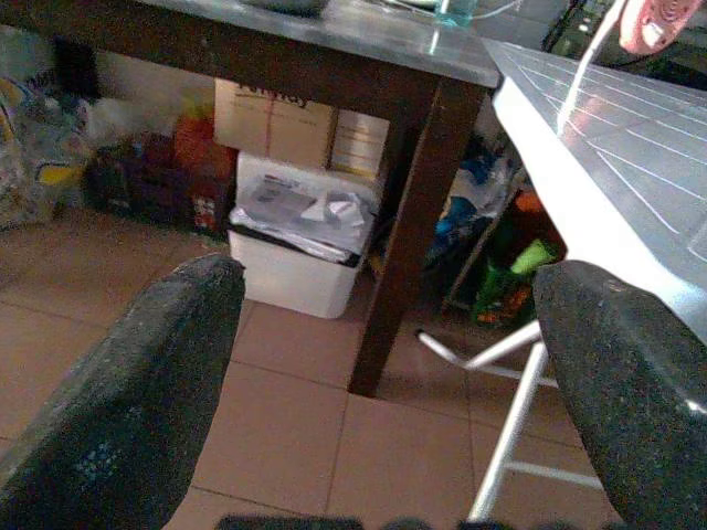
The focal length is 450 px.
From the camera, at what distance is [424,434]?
928mm

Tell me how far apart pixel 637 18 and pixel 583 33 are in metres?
0.14

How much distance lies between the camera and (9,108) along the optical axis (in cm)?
108.6

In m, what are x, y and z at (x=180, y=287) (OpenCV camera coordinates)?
(-0.030, 0.005, 0.077)

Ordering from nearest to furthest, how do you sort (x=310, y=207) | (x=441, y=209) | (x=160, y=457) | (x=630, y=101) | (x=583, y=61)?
(x=160, y=457) → (x=630, y=101) → (x=441, y=209) → (x=583, y=61) → (x=310, y=207)

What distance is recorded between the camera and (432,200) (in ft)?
2.19

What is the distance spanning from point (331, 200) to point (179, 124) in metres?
0.49

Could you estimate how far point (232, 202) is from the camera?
4.211ft

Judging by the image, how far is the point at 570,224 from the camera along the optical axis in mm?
294

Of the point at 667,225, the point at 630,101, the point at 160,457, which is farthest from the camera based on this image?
the point at 630,101

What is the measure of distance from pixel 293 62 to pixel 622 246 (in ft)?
1.57

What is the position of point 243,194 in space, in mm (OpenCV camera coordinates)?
(-261, -145, 1051)

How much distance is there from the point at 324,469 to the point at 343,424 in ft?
0.34

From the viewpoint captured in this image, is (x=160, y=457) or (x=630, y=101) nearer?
(x=160, y=457)

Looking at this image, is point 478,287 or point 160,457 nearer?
point 160,457

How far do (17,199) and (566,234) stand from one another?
1325mm

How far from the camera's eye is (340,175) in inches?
45.03

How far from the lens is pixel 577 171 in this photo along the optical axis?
306 mm

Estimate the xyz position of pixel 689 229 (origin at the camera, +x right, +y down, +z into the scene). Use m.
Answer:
(0.187, -0.015, 0.248)

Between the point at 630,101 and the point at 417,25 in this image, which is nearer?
the point at 630,101

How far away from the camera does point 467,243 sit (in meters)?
1.10

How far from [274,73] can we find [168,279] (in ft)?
1.90

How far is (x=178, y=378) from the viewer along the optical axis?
0.221ft
